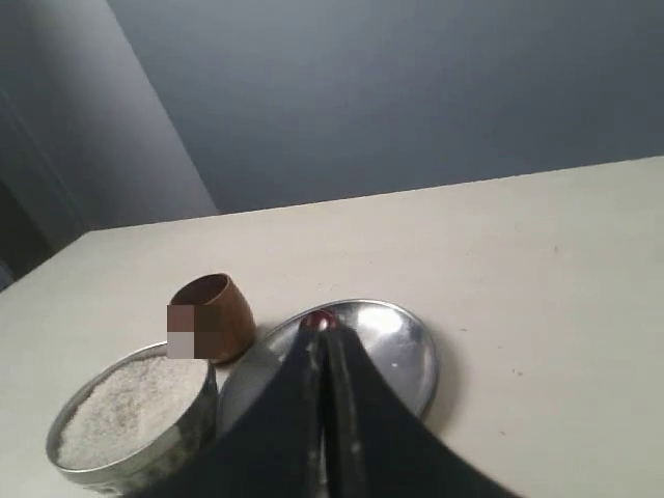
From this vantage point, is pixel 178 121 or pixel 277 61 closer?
pixel 277 61

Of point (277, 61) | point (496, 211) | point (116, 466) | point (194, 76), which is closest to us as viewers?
point (116, 466)

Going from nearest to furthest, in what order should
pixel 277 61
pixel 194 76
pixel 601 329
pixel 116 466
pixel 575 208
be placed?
pixel 116 466 → pixel 601 329 → pixel 575 208 → pixel 277 61 → pixel 194 76

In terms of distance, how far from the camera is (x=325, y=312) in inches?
20.56

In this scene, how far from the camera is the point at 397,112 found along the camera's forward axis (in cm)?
92.9

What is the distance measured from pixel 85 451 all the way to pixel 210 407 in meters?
0.097

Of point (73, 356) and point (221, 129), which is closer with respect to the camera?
point (73, 356)

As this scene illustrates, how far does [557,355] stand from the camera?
0.408 meters

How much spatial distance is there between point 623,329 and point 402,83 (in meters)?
0.601

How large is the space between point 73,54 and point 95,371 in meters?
0.931

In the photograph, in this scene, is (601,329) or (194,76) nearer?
(601,329)

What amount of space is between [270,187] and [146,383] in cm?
72.0

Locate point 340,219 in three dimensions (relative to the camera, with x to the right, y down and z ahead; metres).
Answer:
(0.015, -0.013, 0.760)

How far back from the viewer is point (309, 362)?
97 millimetres

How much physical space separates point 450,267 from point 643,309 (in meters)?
0.187

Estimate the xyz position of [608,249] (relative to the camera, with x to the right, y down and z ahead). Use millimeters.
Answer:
(269, 21, 499)

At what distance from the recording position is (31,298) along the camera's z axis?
2.957 ft

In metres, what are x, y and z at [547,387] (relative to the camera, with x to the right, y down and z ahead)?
(0.162, 0.119, 0.386)

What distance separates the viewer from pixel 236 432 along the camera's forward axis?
74 millimetres

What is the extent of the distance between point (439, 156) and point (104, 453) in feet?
2.396

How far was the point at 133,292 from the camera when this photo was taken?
780 millimetres

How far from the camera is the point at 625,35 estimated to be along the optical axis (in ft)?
2.424

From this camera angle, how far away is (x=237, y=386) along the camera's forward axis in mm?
482
